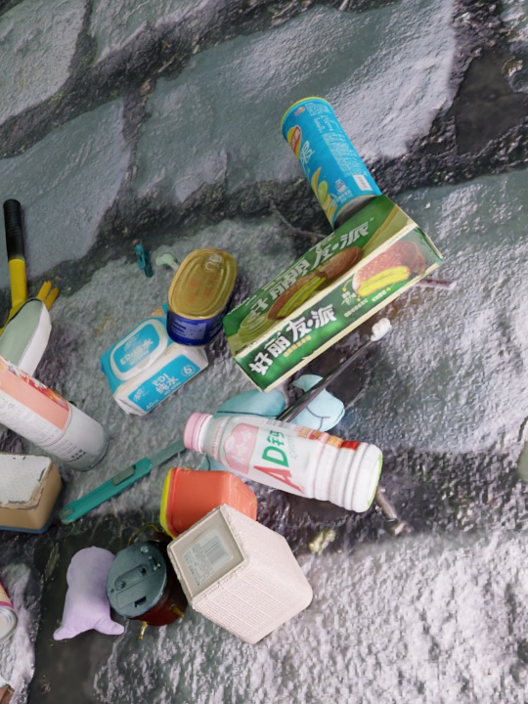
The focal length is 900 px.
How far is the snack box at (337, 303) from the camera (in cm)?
99.2
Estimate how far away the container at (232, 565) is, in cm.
87.8
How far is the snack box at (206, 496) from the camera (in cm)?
94.9
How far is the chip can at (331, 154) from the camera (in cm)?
109.9
